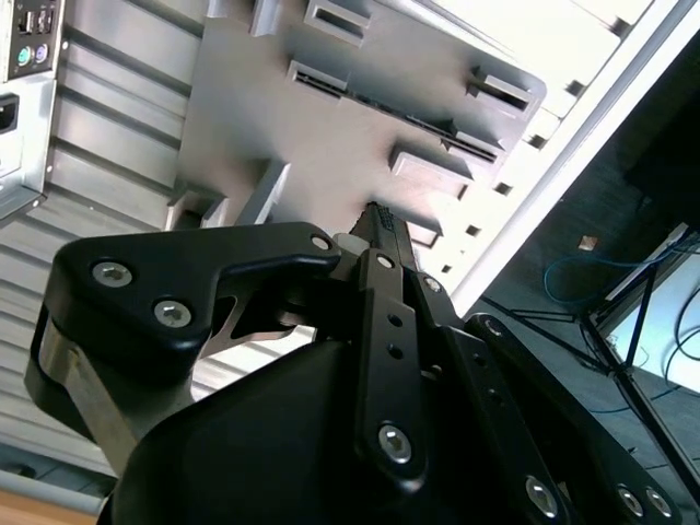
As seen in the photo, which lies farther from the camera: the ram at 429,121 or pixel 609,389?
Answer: Pixel 609,389.
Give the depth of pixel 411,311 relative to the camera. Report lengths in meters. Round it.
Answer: 0.10 meters.
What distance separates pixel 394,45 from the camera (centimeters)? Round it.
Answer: 27 centimeters.
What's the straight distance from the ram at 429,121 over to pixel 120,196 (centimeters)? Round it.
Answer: 24 centimeters.
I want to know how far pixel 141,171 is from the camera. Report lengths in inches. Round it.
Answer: 13 inches.
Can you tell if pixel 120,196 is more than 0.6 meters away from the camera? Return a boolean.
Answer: False
